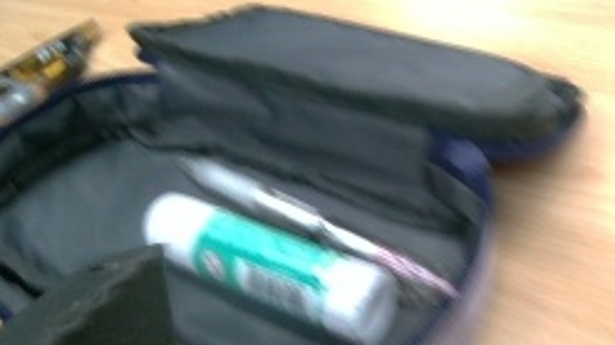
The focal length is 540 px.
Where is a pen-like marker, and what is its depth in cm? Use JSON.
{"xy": [229, 184], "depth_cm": 23.3}
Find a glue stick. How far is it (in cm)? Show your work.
Location: (313, 284)
Endpoints: (255, 299), (284, 231)
Apparent size = √((284 − 255)² + (299 − 231)²) = 74 px
Actual size ≈ 2.5 cm
Distance = focal length × actual size ÷ apparent size = 540 × 2.5 ÷ 74 = 18.2 cm
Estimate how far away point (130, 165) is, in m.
0.257
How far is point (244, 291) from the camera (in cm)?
18.7
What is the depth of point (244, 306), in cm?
19.2
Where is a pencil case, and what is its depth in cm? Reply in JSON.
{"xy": [368, 117], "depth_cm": 20.4}
